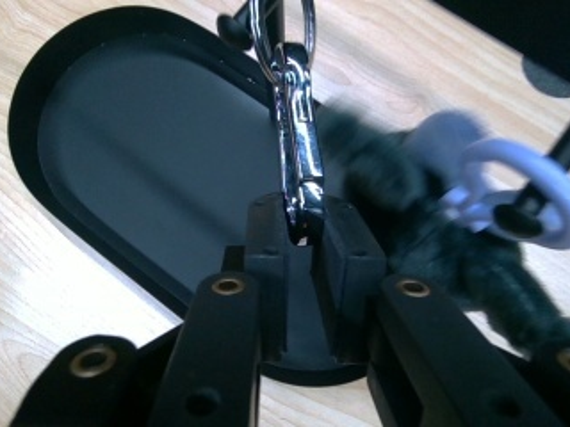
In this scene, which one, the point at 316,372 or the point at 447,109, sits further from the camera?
the point at 447,109

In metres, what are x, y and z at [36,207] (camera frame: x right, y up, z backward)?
(-0.173, 0.004, -0.261)

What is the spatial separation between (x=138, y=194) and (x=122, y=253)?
0.134 feet

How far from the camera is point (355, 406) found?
0.239m

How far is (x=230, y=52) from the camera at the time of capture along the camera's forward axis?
0.267 m

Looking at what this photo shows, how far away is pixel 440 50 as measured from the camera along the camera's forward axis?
0.279 m

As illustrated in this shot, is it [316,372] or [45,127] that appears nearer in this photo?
[316,372]

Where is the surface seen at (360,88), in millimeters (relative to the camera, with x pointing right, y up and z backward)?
(53, 88, -275)

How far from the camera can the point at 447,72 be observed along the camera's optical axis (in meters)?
0.276

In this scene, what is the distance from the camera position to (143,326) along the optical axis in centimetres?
24.7

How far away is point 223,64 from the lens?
0.270 m

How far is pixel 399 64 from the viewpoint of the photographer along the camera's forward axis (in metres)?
0.277

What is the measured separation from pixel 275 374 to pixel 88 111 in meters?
0.221

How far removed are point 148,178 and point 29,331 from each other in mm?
128

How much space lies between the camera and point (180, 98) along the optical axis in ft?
0.882

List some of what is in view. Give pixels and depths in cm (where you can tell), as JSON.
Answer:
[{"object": "shiny silver metal snap clip", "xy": [298, 148]}, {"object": "black oval metal tray", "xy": [122, 134], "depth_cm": 26.6}, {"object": "pale lilac plastic ring", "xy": [531, 191]}, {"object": "dark green fuzzy keychain charm", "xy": [424, 232]}]

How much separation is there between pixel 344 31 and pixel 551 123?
0.510 feet
